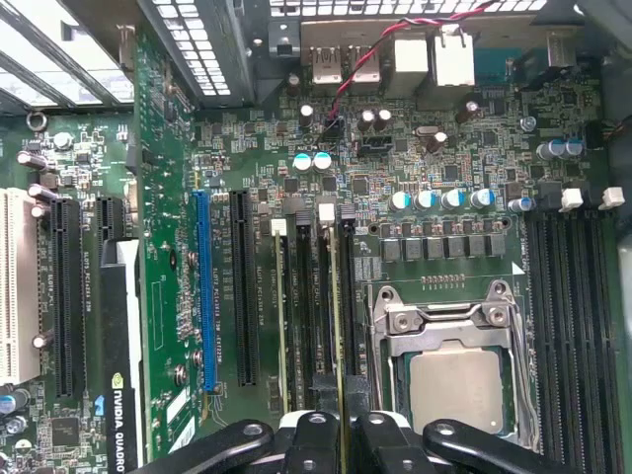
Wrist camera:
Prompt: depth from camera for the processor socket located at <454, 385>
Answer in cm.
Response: Looks like 18.2 cm.

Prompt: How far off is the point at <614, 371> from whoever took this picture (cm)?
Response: About 19.0 cm.

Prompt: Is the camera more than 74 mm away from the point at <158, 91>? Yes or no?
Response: yes

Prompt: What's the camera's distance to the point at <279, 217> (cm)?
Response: 18.9 cm, roughly.

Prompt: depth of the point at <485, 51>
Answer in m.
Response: Maybe 0.183 m.

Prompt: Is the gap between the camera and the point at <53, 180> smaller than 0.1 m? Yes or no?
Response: no

